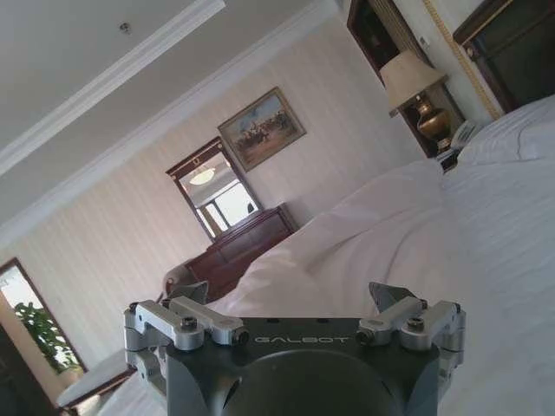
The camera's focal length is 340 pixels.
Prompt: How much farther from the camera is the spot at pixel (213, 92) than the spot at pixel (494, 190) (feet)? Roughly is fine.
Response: By about 9 ft.

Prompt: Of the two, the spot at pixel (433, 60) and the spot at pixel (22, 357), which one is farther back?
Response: The spot at pixel (22, 357) is more distant.

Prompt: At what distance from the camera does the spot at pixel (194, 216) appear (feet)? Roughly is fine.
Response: It's roughly 13 ft from the lens.

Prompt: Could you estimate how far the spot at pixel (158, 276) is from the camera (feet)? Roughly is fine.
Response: Roughly 13 ft from the viewpoint.

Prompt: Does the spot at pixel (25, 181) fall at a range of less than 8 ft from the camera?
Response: no

